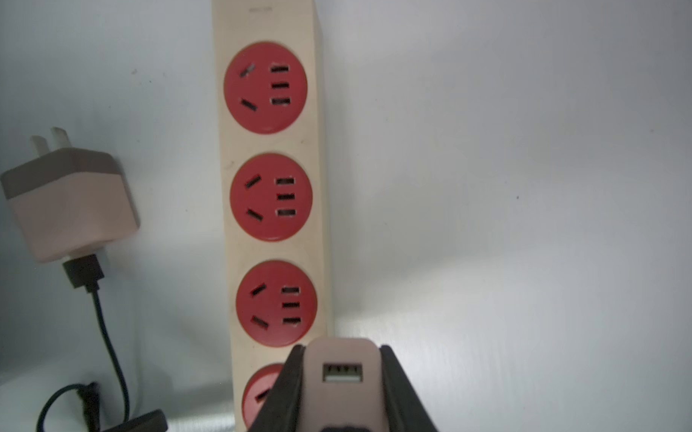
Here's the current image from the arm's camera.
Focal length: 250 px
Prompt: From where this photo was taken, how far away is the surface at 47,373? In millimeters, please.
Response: About 151mm

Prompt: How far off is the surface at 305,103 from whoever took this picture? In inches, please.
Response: About 4.4in

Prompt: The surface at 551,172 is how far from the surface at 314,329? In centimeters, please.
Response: About 14.5cm

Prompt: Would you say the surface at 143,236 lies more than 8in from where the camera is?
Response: No

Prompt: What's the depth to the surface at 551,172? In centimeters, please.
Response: About 13.9cm

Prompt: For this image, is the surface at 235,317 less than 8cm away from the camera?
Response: No

